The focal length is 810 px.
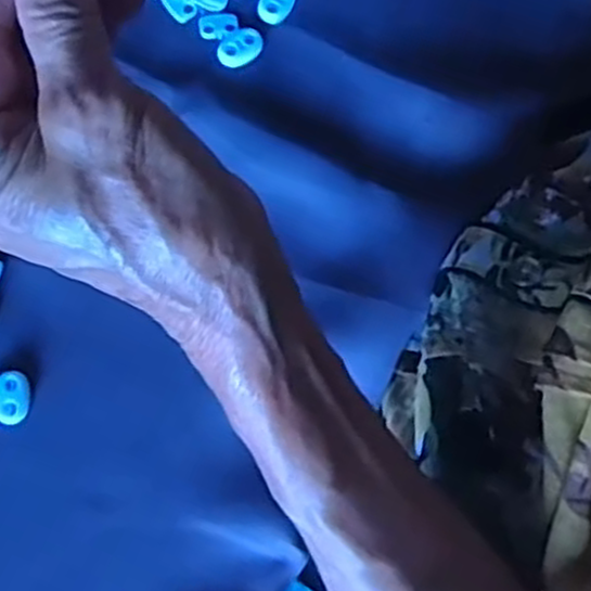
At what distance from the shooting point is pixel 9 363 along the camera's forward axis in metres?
0.354

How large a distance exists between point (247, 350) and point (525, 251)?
0.543 feet

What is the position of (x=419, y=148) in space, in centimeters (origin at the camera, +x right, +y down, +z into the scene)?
(5.7, -6.9, 37.9)

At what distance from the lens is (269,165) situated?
371 millimetres

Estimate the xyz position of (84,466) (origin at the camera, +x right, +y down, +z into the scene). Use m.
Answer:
(-0.092, 0.074, 0.355)

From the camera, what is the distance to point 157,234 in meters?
0.201

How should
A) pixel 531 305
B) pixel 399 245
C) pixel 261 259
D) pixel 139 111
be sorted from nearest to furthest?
pixel 139 111, pixel 261 259, pixel 531 305, pixel 399 245

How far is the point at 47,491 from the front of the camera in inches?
13.79

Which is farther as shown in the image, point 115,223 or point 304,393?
point 304,393

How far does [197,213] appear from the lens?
203 mm

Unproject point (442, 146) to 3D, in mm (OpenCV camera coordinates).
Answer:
(68, -69, 380)

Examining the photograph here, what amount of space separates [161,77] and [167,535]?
20.6 cm

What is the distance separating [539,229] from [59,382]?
0.215m

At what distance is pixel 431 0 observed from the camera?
0.395 m

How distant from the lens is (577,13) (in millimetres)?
396

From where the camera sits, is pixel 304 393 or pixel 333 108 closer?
pixel 304 393

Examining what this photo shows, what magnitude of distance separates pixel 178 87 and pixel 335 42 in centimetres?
7.8

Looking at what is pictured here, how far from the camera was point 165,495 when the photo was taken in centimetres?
35.8

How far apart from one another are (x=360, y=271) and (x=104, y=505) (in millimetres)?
151

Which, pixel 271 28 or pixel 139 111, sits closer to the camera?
pixel 139 111

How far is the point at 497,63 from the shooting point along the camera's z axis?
0.391 meters

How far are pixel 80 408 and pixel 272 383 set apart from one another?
0.537 feet

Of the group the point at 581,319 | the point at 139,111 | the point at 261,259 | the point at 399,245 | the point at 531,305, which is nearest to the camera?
the point at 139,111
